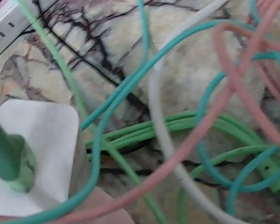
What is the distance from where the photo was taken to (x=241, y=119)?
0.571 ft

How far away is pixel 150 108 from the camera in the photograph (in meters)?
0.20

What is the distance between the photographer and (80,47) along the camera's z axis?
245mm

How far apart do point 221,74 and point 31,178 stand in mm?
128

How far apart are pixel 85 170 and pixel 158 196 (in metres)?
0.07

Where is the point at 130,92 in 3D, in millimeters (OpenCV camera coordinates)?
(-6, -12, 209)

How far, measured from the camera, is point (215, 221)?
16.0 cm

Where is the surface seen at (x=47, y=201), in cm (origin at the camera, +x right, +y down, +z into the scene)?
(-3.0, 2.9, 9.8)

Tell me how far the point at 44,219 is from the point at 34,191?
0.01m

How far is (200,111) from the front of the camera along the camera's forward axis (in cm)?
18.3

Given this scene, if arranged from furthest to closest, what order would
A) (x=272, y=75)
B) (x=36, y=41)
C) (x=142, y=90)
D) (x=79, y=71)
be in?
(x=36, y=41)
(x=79, y=71)
(x=142, y=90)
(x=272, y=75)

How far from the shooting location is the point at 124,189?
0.19 m

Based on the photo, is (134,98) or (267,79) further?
(134,98)

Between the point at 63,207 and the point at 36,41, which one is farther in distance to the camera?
the point at 36,41

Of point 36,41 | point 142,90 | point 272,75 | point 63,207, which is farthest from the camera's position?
point 36,41

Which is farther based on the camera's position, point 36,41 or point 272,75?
point 36,41

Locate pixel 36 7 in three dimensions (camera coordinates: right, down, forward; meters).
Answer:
(-0.093, -0.093, 0.271)

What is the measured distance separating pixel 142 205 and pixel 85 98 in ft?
0.28

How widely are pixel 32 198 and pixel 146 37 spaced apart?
0.486 feet

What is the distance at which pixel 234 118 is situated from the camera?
0.566 ft

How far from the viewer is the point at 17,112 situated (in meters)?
0.11

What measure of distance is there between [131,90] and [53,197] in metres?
0.12

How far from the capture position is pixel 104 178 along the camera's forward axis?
0.20 metres
